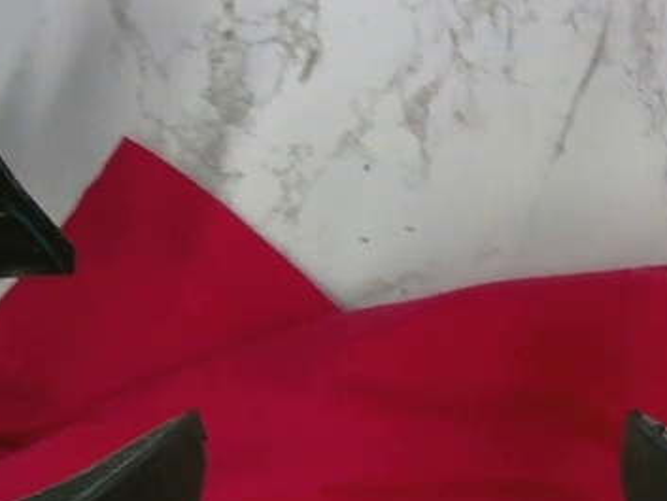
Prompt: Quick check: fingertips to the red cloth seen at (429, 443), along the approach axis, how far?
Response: 9.4 cm

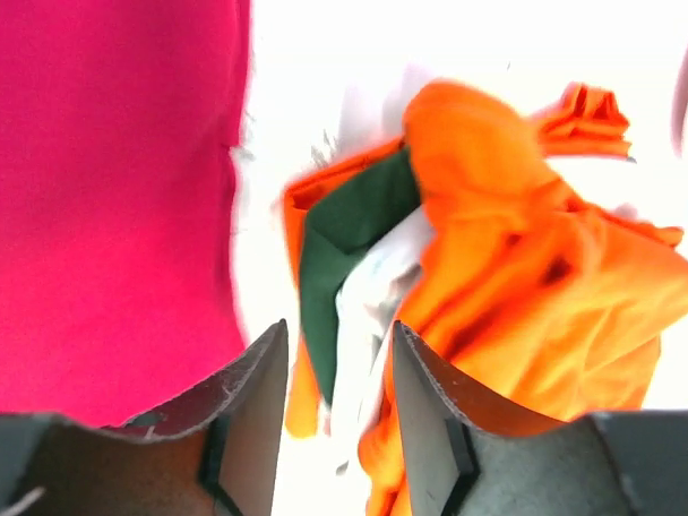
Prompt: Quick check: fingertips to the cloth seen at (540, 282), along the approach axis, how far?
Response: 2.0 cm

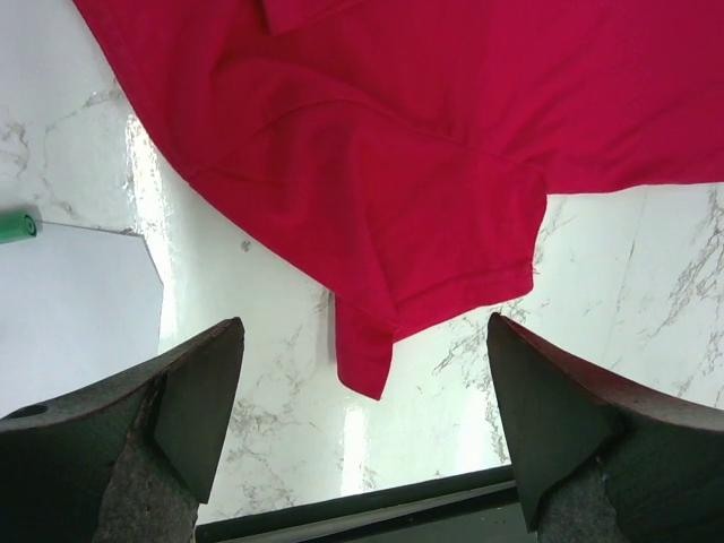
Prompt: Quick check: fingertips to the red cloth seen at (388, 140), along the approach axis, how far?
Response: 11.3 cm

